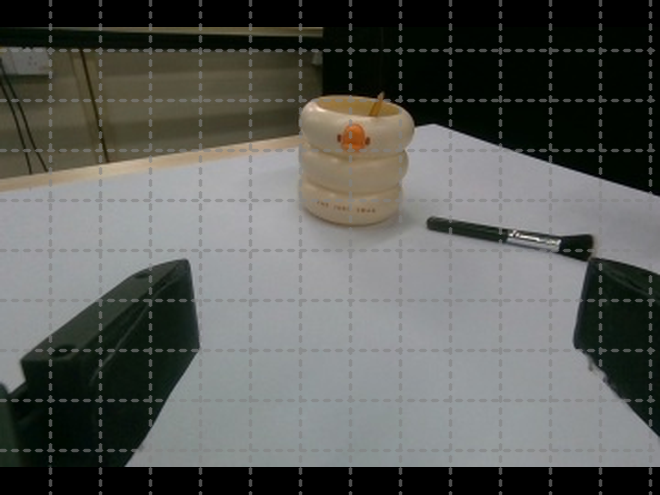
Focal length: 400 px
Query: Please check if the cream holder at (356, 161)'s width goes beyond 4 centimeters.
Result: Yes
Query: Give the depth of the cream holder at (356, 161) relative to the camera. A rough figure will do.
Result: About 33 centimeters
